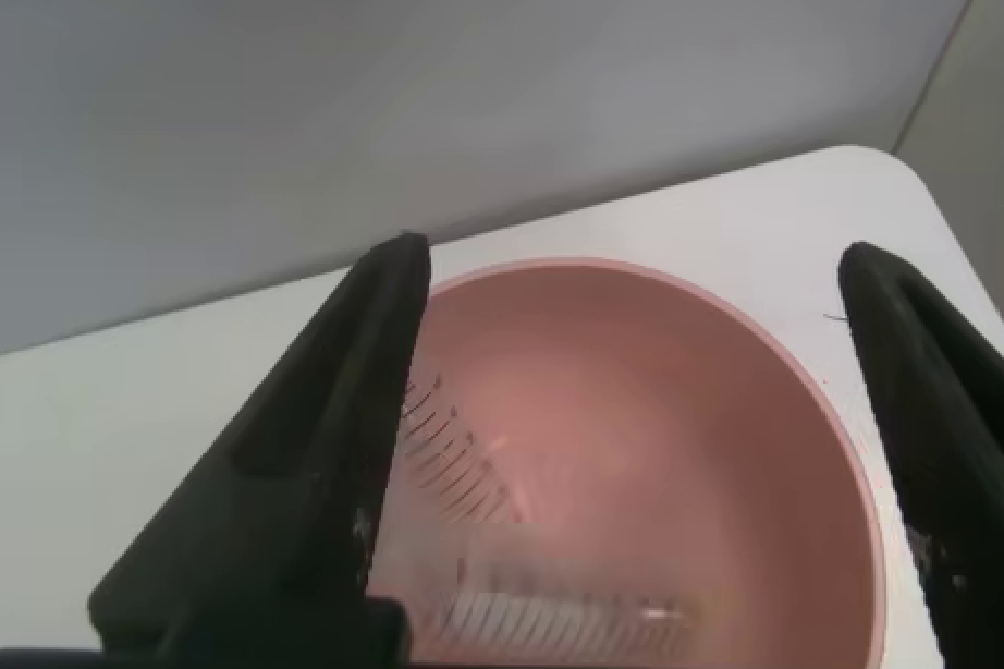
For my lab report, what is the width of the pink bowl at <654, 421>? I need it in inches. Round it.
5 in
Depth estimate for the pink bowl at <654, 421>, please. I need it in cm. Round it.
22 cm
